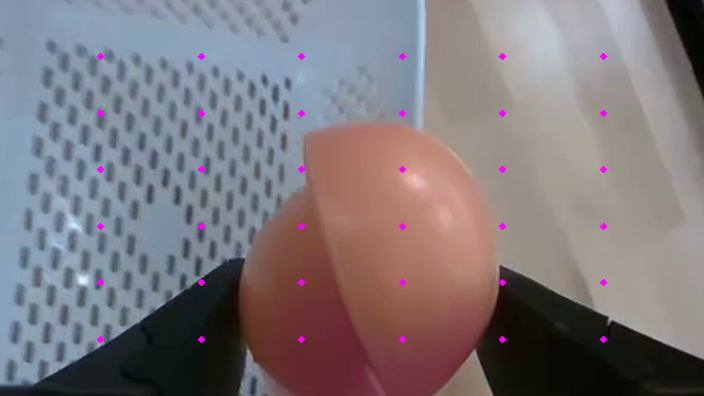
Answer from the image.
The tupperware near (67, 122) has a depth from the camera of 19 cm.
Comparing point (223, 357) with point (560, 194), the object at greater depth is point (560, 194).
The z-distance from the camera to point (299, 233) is 8 cm.
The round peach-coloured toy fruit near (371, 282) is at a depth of 8 cm.
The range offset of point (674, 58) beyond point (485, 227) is 23 cm.
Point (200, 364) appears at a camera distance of 7 cm.
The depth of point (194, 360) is 7 cm.
